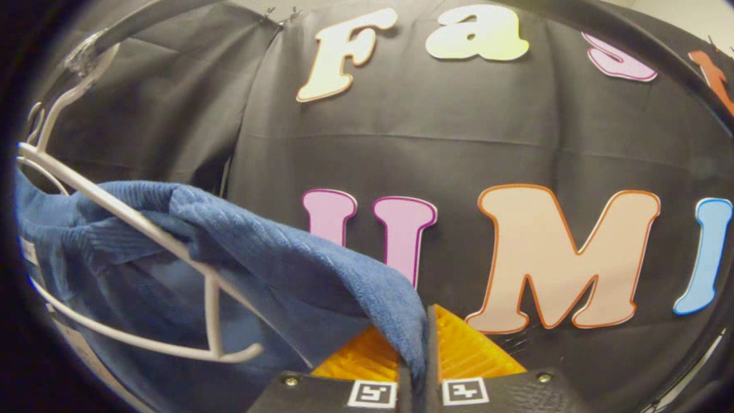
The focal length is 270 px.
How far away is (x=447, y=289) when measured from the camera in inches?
16.91

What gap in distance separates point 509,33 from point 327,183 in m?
0.578

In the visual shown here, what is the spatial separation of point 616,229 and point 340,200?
530 mm

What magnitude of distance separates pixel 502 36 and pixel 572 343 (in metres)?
0.759

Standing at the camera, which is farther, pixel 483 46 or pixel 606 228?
pixel 483 46

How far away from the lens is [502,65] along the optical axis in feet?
1.372

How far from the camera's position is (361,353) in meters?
0.089

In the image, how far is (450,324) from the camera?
109mm

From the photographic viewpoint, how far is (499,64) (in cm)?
42.2

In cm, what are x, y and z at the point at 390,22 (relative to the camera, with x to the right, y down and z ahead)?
(3.4, -57.6, 56.3)

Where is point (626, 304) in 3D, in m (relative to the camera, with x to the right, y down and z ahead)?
(0.454, 0.217, 0.268)

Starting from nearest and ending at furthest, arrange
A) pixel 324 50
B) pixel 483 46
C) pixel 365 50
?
1. pixel 483 46
2. pixel 365 50
3. pixel 324 50

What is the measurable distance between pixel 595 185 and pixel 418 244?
1.118ft

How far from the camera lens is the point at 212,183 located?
69.0 centimetres

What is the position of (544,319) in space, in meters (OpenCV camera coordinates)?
(0.296, 0.233, 0.344)

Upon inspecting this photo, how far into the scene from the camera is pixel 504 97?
41.0 cm

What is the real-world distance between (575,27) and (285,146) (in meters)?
0.832

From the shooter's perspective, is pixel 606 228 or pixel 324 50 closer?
pixel 606 228

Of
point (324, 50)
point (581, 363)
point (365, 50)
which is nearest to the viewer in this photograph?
point (581, 363)

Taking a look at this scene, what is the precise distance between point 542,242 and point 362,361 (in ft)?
1.250

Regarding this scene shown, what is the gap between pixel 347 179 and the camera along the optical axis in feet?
1.775

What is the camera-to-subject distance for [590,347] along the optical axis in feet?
0.967

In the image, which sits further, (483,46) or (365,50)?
(365,50)
